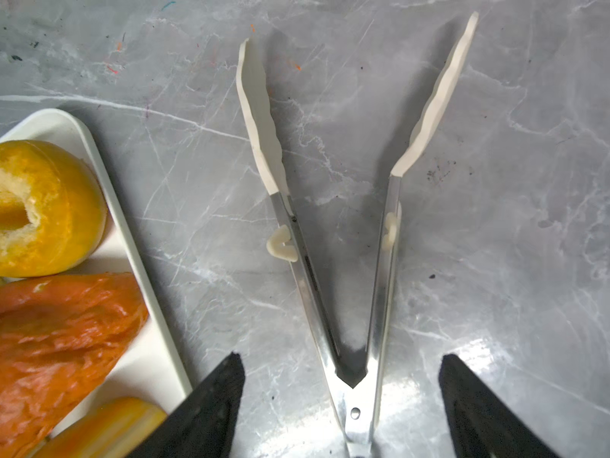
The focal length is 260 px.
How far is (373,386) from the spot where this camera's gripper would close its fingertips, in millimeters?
59

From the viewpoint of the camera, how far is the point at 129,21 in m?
0.22

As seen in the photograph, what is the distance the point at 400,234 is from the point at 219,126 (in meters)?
0.14

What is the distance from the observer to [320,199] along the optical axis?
6.62 inches

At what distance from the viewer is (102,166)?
0.675 ft

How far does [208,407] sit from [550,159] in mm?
195

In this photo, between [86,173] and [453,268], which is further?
[86,173]

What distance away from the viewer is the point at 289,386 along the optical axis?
0.17 meters

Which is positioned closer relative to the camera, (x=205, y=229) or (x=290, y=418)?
(x=290, y=418)

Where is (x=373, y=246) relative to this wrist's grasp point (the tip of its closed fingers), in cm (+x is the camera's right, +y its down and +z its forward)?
(3.1, -3.7, 6.2)

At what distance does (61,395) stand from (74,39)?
244 mm

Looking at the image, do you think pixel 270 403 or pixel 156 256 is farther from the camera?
pixel 156 256

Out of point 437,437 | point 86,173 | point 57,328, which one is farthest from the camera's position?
point 86,173

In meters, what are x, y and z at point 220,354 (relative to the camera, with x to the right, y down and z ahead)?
(-0.054, 0.078, 0.183)

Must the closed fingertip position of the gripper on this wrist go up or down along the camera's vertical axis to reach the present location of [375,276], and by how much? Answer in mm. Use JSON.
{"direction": "up", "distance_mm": 22}

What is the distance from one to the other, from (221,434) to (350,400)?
79 mm

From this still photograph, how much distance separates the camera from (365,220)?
15.9 cm

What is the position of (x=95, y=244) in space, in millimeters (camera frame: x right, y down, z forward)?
(-140, 10, 196)

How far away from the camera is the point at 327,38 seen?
172 mm

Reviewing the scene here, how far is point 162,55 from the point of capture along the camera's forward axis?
0.21 meters

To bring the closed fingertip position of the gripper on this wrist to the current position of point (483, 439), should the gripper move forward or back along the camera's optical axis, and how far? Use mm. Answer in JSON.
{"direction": "back", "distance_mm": 32}

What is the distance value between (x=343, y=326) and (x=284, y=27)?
0.641ft

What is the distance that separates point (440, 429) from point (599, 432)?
8.1 cm

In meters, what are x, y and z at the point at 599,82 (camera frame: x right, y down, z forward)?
(0.170, -0.079, 0.123)

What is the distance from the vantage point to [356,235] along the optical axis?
6.31 inches

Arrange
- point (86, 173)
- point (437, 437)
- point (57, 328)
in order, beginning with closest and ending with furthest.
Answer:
1. point (437, 437)
2. point (57, 328)
3. point (86, 173)

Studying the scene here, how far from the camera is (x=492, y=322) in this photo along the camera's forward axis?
0.445 ft
